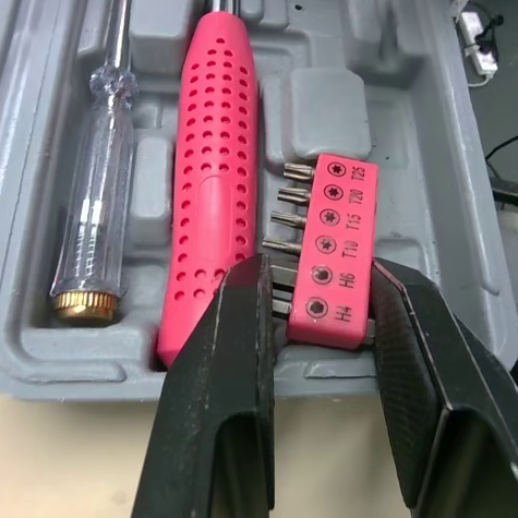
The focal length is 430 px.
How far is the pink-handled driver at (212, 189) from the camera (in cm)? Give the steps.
Actual span ≈ 2.0 cm
Edge pixels: (173, 186), (255, 193)
Span in pixels = √((255 − 173)² + (193 − 186)²) = 82 px
Distance = focal length × actual span / span in pixels = 430 × 2.0 / 82 = 10.5 cm
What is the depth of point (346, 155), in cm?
11.5
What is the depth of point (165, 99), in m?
0.125
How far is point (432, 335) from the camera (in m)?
0.065
